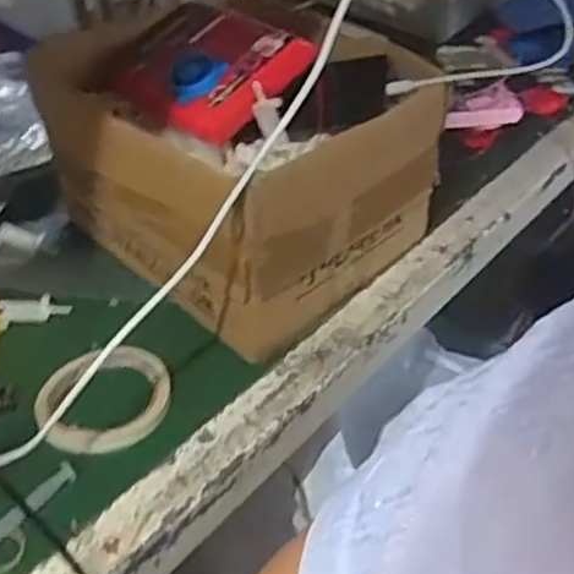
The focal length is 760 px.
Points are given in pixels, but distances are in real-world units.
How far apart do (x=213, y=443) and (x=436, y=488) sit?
0.337m

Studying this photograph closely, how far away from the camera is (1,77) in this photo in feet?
3.106

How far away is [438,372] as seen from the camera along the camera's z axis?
3.039 feet

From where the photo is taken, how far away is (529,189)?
0.792m

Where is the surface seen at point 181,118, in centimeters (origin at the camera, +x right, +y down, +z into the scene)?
(-9.1, -14.6, 65.3)

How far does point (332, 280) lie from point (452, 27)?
0.648 metres

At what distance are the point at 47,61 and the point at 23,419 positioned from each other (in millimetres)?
319

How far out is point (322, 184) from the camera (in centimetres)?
55.5

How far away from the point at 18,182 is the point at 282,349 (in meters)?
0.336

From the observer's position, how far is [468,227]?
743mm

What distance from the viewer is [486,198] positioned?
777mm

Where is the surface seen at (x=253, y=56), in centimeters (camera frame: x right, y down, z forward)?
(-2.9, -20.1, 65.3)

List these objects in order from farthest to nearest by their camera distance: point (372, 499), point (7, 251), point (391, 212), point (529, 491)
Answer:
point (7, 251) > point (391, 212) > point (372, 499) > point (529, 491)

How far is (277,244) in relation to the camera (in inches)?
22.21

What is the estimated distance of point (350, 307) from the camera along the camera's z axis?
656 mm

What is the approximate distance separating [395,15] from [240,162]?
0.621 meters

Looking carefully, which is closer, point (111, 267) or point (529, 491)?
point (529, 491)

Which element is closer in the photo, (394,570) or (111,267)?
(394,570)

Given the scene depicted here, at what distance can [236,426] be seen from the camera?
0.571 metres

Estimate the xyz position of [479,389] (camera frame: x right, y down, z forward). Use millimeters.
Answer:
(65, 34, 254)

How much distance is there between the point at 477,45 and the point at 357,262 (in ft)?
1.867

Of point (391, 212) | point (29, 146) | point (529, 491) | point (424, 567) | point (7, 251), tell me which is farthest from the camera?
point (29, 146)

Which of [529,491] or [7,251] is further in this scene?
[7,251]
